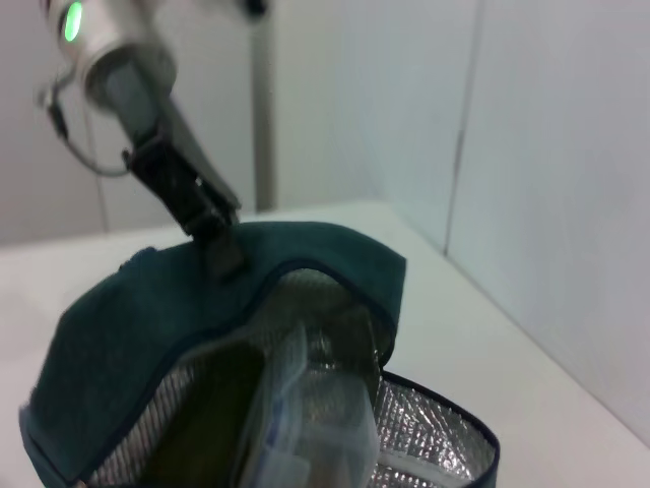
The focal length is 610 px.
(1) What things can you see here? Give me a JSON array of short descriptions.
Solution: ["robot arm with a dark gripper", "dark teal insulated bag with a silver lining", "translucent plastic items inside the bag", "white tabletop", "pale wall panels", "cable on the arm"]
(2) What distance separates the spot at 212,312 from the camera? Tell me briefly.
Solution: About 30.0 cm.
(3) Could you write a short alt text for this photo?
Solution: A robot gripper at the flap of an open teal insulated bag on a white table.
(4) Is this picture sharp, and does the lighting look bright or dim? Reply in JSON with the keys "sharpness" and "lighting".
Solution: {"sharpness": "somewhat soft, with a blurry background", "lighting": "fairly even but a little dim"}
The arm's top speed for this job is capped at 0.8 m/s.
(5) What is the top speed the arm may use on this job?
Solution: The arm may move at up to 0.8 m/s.
